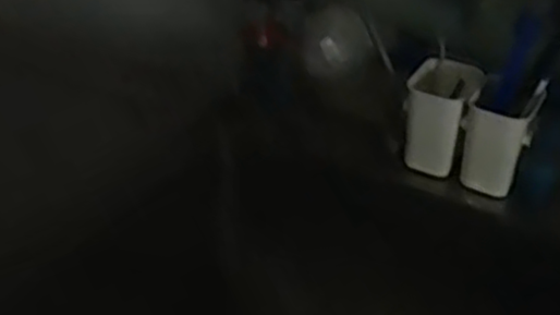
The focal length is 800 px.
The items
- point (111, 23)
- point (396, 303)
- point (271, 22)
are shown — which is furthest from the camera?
point (111, 23)

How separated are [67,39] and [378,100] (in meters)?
0.683

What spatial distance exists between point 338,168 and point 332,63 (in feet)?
0.443

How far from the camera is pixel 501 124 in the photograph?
88.7 cm

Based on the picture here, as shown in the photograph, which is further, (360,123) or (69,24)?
(69,24)

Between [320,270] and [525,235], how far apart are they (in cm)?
29.0

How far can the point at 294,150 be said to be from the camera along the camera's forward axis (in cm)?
105.3

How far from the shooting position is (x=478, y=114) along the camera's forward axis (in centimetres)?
89.5

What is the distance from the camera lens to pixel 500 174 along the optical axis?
3.018 ft

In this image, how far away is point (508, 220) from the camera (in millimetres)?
963

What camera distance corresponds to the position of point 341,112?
1021 mm

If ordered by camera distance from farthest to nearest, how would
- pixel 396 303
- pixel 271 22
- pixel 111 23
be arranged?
pixel 111 23
pixel 396 303
pixel 271 22

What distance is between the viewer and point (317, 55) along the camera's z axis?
39.60 inches

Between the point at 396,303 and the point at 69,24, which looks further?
the point at 69,24

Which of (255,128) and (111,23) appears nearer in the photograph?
(255,128)

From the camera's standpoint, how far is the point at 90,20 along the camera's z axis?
4.529 feet

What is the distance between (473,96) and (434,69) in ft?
0.312

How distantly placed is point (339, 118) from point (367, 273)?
220 millimetres

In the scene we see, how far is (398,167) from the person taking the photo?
98.9 centimetres

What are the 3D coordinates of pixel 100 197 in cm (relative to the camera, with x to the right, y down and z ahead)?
(-32.1, 7.2, 142.7)

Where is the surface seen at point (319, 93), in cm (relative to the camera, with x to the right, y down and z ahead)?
(5.1, -8.3, 102.3)

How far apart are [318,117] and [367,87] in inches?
3.10

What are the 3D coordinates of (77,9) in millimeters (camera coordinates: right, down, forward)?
(-358, -263, 1406)
